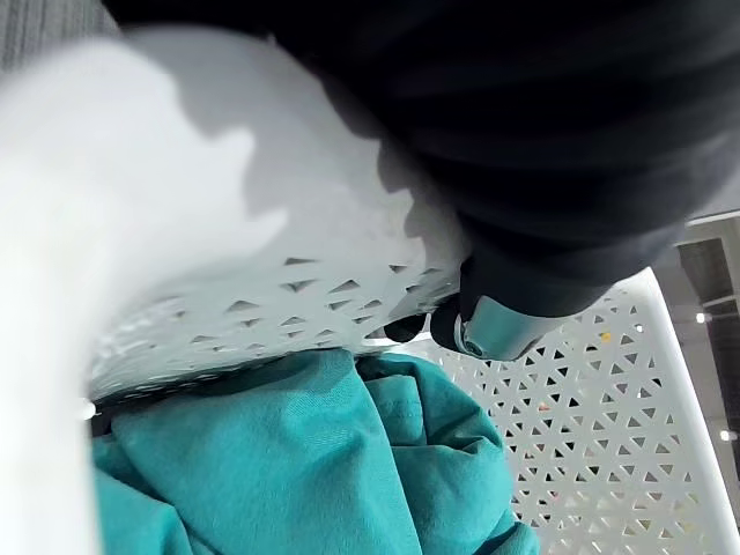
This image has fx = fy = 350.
What margin of depth does the surface at column 642, row 304 have over the surface at column 328, row 206 (centimetres)? 12.3
If you stretched a string from the surface at column 413, row 216 straight to the surface at column 612, row 534, how long would it be (centimetres)? 20.9
How far apart, point to point, are the surface at column 642, row 304 and the surface at column 601, row 175 (centimetres)? 16.6
The surface at column 60, row 227 from the surface at column 235, row 453, distance (centimetres)? 6.9
depth of the surface at column 235, row 453
Use centimetres. 9.0
Quick sanity check: the surface at column 612, row 534 more than 11 centimetres out from the camera? Yep.
Does the camera see the surface at column 413, row 216 from a shorter distance than the surface at column 60, row 227? Nope.
